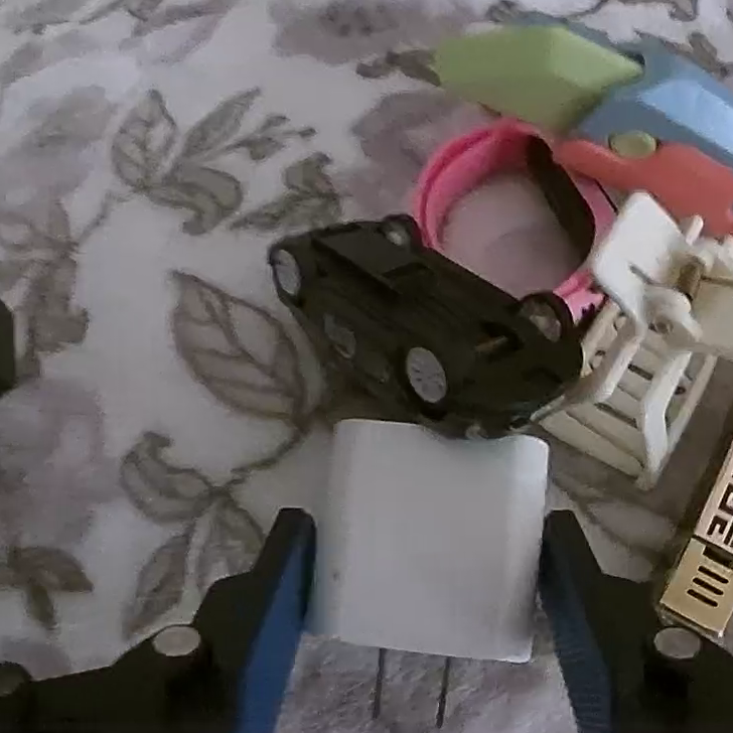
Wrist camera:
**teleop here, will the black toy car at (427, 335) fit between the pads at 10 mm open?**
No.

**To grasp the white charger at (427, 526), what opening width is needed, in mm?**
41

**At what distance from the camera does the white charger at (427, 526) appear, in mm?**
111

